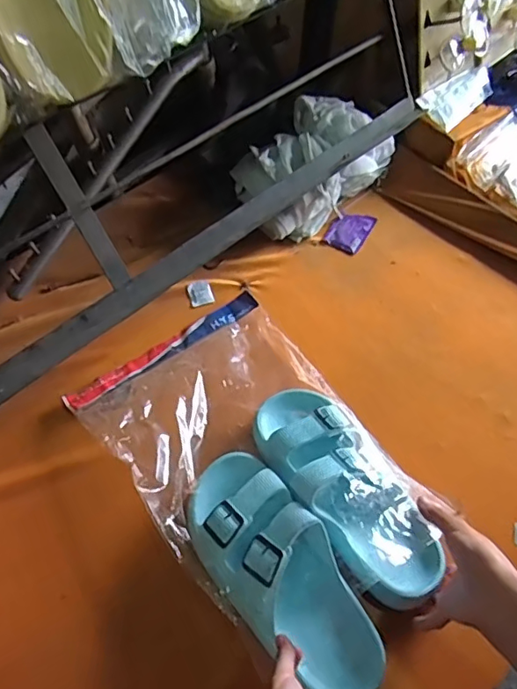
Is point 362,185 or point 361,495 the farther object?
point 362,185

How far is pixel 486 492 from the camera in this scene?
0.588 metres

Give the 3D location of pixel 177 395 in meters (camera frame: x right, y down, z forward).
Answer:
(-0.095, 0.060, 0.632)

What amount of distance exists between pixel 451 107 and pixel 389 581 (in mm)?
710

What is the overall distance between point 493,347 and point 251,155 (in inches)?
16.49

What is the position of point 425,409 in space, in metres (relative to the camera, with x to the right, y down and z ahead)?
(0.201, 0.077, 0.650)

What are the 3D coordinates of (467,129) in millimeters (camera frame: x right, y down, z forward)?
(321, -330, 833)

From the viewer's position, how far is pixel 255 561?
480mm

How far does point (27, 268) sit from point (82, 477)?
0.270m

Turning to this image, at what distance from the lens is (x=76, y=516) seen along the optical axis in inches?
22.28

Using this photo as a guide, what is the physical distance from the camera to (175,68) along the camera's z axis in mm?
695

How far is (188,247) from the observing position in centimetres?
61.6

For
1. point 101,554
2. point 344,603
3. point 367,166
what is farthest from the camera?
point 367,166

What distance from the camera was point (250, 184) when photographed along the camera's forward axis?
2.491ft

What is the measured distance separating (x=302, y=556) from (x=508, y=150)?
71.6cm

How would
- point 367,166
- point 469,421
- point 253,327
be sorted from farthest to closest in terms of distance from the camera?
point 367,166 → point 253,327 → point 469,421

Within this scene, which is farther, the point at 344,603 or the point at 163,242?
the point at 163,242

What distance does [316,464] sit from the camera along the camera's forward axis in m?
0.537

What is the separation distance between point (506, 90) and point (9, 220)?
2.624 feet

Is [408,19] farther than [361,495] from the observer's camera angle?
Yes

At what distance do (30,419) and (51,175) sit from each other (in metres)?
0.274

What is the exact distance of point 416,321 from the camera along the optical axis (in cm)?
71.8

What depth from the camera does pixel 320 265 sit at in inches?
30.06
